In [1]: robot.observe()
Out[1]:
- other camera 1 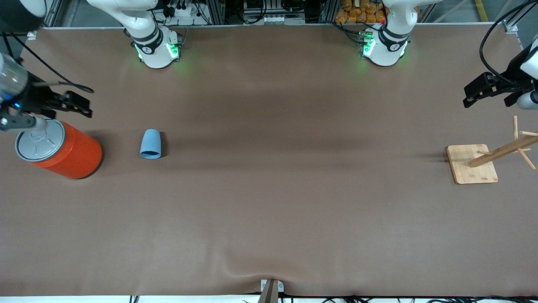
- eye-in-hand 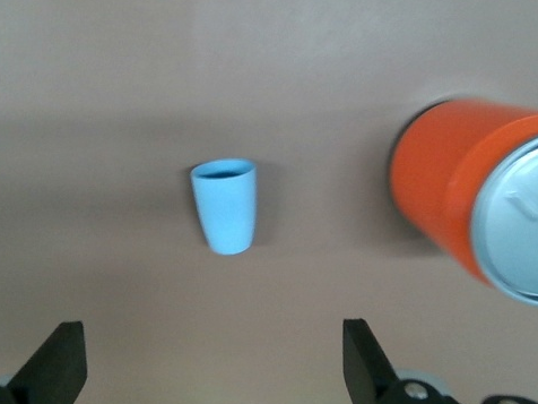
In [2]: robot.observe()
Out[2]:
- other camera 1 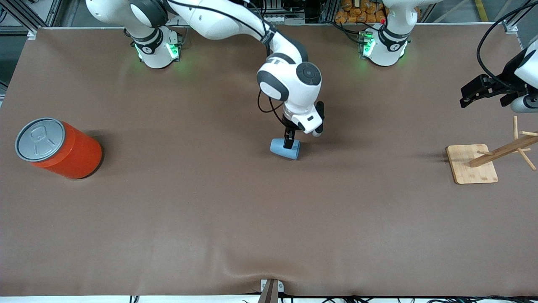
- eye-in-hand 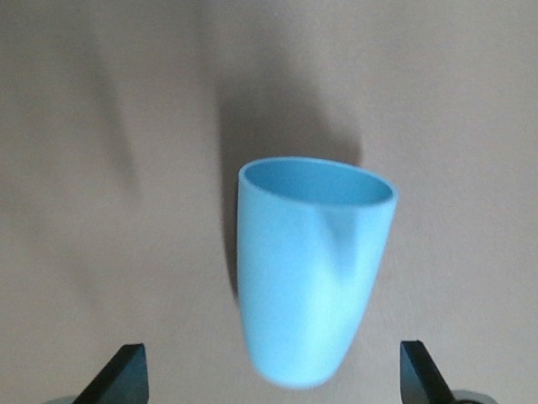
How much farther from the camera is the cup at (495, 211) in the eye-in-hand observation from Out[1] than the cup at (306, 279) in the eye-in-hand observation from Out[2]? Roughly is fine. 19 cm.
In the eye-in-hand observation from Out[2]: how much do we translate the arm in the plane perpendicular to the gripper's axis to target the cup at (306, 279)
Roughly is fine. 1 cm right, 2 cm up.
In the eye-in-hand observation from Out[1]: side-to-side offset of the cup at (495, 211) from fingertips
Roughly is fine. 23 cm right.
